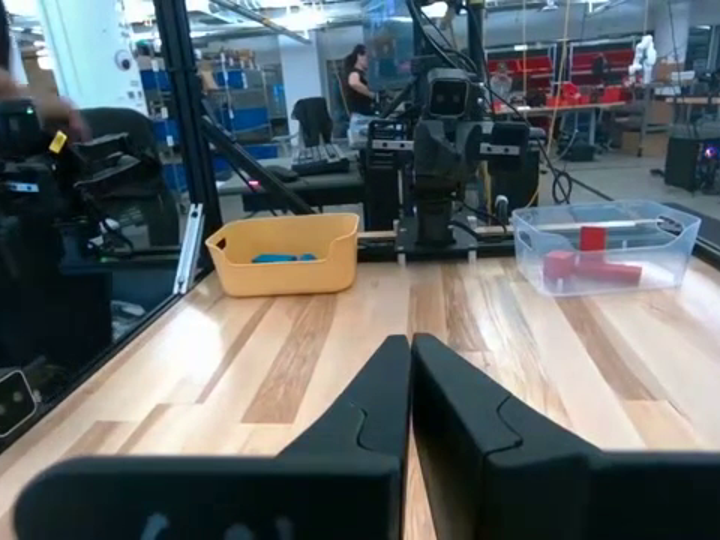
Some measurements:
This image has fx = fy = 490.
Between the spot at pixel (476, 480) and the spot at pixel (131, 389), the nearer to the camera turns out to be the spot at pixel (476, 480).
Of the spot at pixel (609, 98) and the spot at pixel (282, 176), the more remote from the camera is the spot at pixel (609, 98).
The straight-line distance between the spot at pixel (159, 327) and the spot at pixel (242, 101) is 4651 mm.
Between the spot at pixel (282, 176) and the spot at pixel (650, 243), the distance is 794 mm.
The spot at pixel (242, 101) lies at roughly 4819 mm from the camera.
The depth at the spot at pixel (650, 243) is 682 mm.
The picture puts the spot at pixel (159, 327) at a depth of 600 mm.
